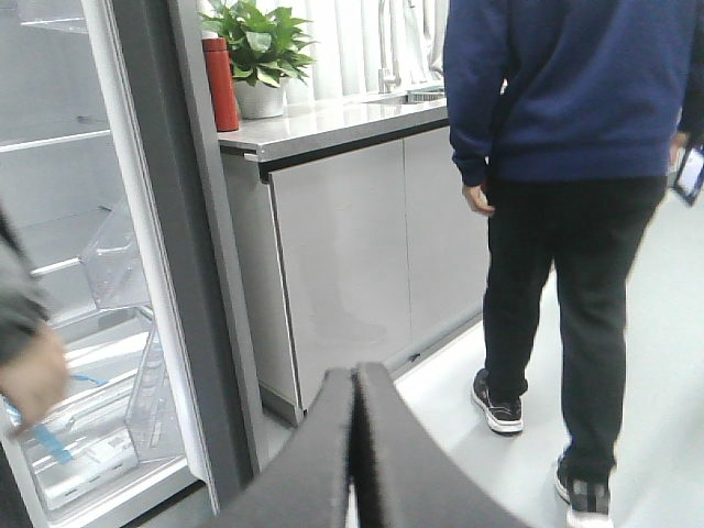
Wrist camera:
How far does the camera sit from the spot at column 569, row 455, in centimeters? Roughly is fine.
~128 centimeters

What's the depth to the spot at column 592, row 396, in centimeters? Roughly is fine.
~119 centimeters

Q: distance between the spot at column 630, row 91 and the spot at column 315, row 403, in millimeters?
~959 millimeters

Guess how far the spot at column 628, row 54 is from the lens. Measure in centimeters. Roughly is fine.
~88 centimeters

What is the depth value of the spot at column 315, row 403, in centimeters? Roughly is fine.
~10 centimeters

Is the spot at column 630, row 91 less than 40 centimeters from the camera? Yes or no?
no

